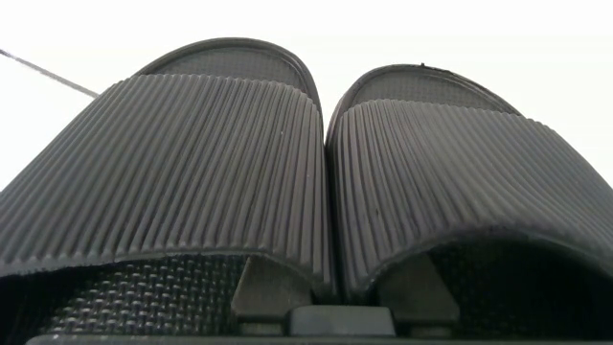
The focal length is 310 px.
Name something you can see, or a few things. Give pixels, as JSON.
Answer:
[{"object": "slippers", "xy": [220, 164]}]

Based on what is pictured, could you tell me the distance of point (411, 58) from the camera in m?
0.302

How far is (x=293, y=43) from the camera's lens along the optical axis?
0.322 meters
